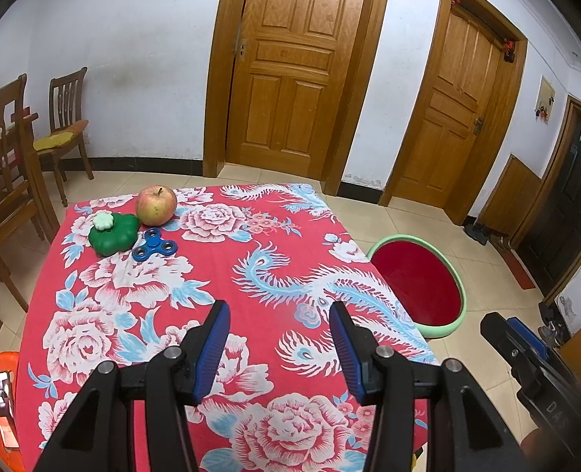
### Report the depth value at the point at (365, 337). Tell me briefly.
Roughly 85 millimeters.

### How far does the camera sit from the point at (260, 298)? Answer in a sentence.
It's about 301 millimeters away.

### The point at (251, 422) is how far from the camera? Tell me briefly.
Roughly 180 millimeters from the viewpoint.

